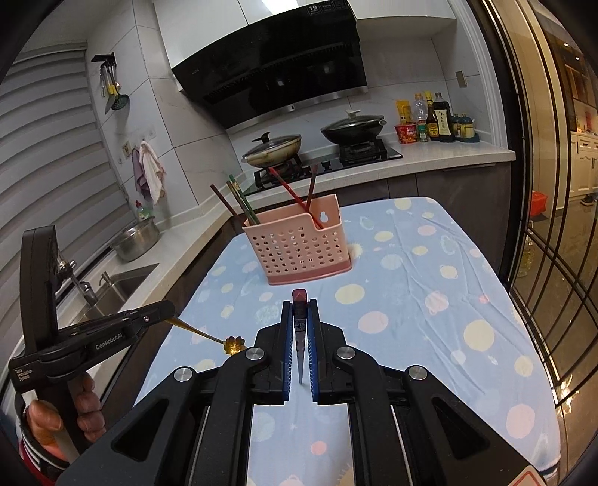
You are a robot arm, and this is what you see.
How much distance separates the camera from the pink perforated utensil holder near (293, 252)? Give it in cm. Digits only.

44.7

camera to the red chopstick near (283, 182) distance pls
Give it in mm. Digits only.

440

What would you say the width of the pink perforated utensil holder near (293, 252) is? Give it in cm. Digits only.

17.9

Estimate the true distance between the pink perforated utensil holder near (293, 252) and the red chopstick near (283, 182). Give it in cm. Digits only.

13.7

